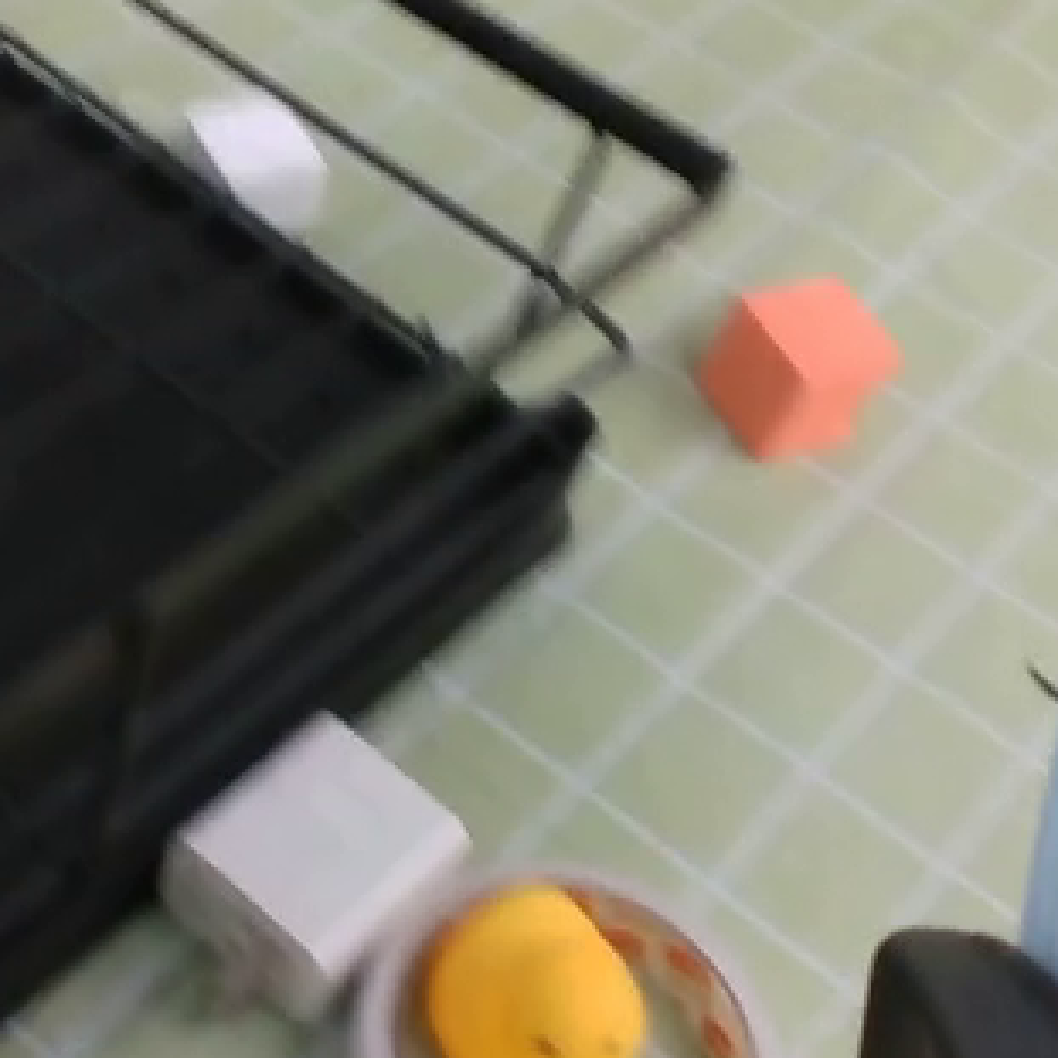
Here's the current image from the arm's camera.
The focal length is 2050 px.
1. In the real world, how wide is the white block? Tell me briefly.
I'd say 6.0 cm.
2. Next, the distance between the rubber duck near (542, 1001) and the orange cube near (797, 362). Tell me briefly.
Just about 23.5 cm.
